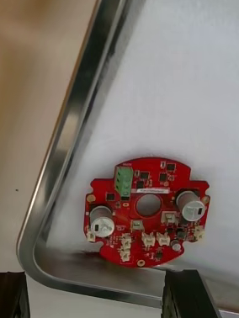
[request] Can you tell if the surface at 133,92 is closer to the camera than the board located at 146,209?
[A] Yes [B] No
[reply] [A]
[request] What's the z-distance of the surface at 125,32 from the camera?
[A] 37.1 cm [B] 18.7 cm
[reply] [B]
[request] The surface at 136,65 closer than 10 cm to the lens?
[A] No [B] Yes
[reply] [A]
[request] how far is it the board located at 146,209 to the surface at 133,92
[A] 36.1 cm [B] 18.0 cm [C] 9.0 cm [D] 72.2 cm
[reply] [C]
